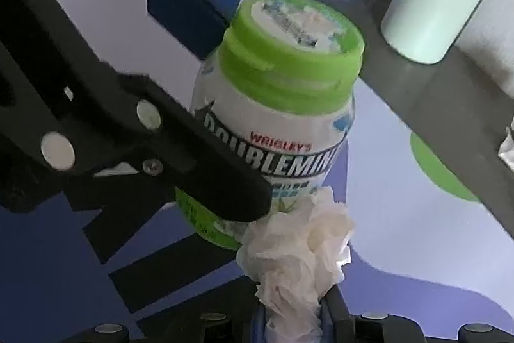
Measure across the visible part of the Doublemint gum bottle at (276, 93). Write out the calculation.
True size ~ 4.4 cm
Endpoints: (211, 55), (347, 134)
Size in the image = sqrt((347 - 211)**2 + (134 - 55)**2) = 157 px
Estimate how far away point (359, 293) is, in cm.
23.0
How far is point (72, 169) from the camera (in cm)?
7.7
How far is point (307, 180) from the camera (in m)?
0.137
